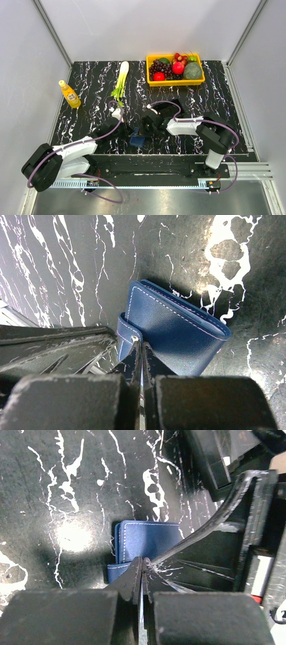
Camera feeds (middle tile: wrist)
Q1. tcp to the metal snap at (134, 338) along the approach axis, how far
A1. 7 millimetres

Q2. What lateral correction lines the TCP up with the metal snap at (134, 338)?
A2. left 7 millimetres

